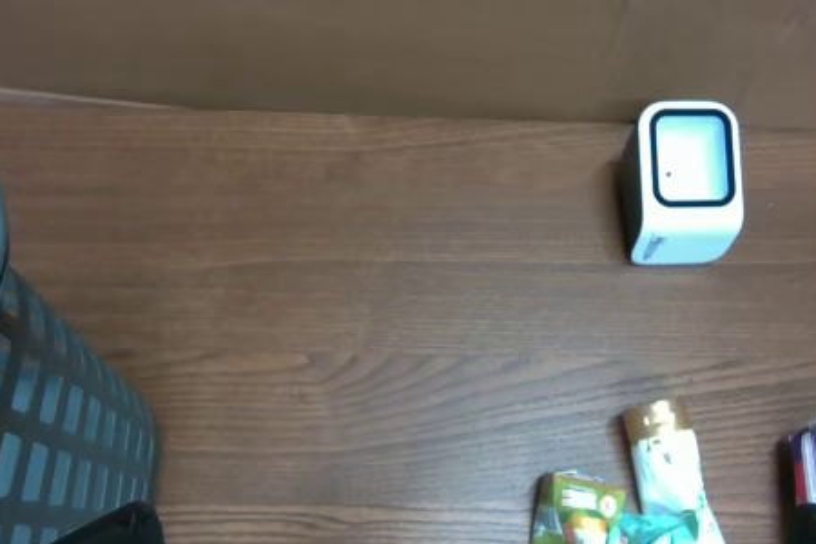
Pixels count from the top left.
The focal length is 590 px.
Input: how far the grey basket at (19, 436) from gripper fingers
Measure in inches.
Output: 10.2 in
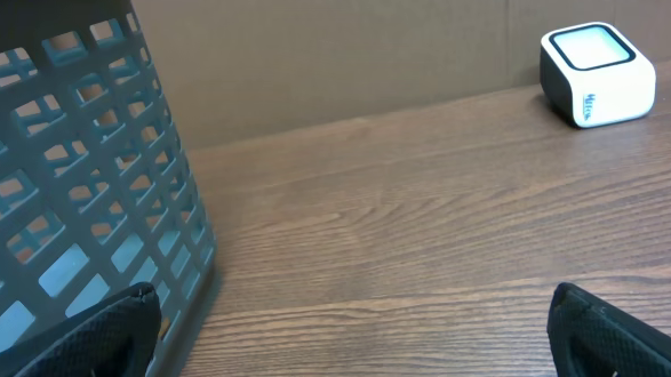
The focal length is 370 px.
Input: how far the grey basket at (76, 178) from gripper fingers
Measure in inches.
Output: 7.4 in
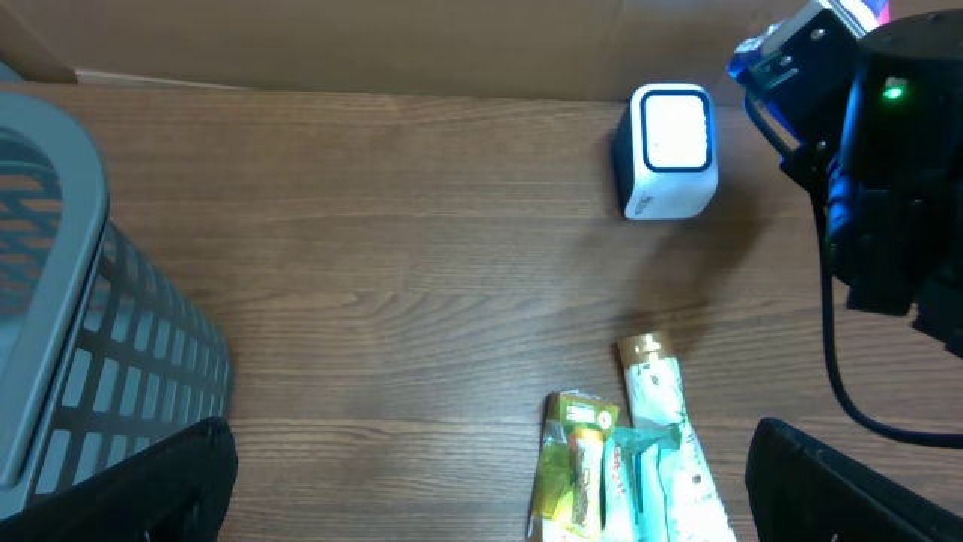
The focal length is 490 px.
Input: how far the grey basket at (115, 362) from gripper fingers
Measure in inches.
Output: 10.1 in
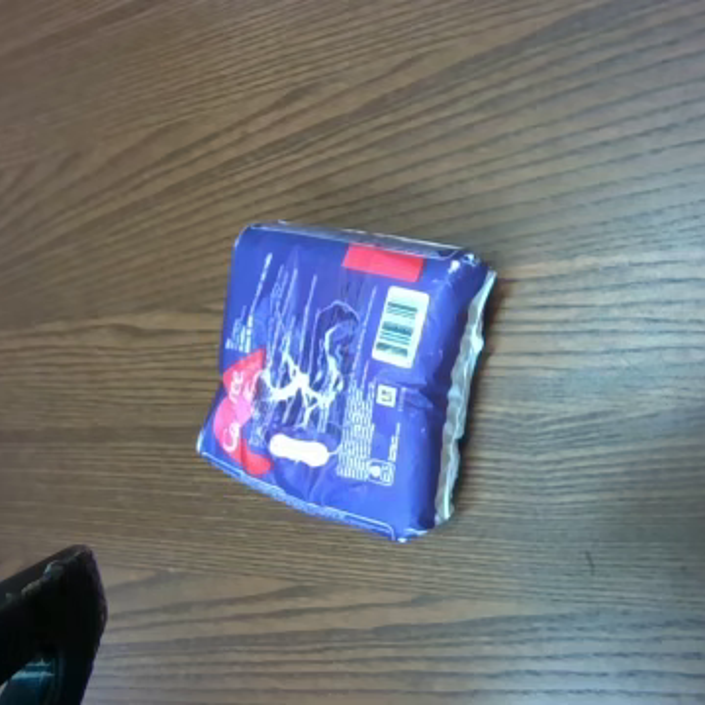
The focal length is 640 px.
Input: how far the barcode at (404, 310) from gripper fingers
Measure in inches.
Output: 7.4 in
